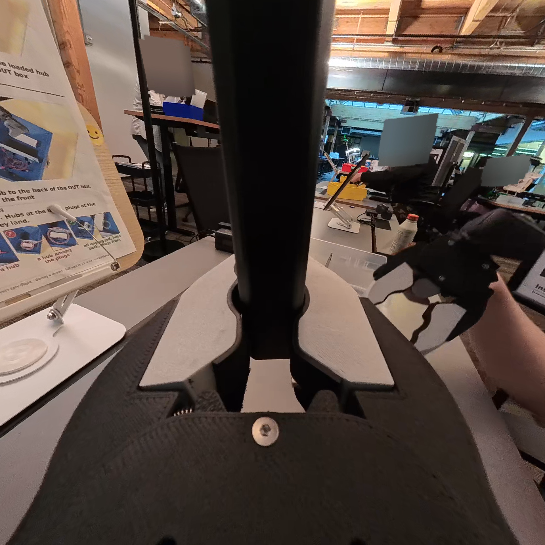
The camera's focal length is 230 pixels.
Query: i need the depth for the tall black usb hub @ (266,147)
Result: I'd say 5.3 centimetres.
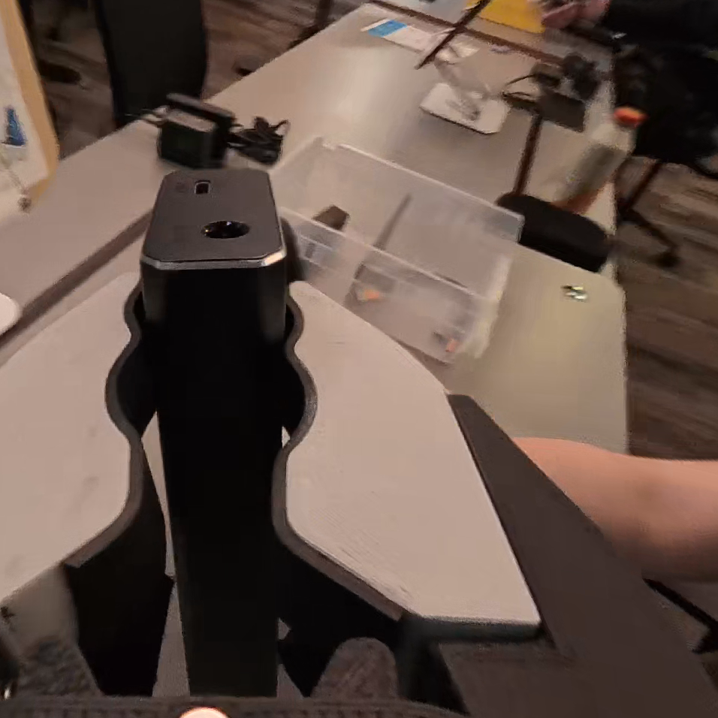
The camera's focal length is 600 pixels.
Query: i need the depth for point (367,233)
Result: I'd say 84.4 centimetres.
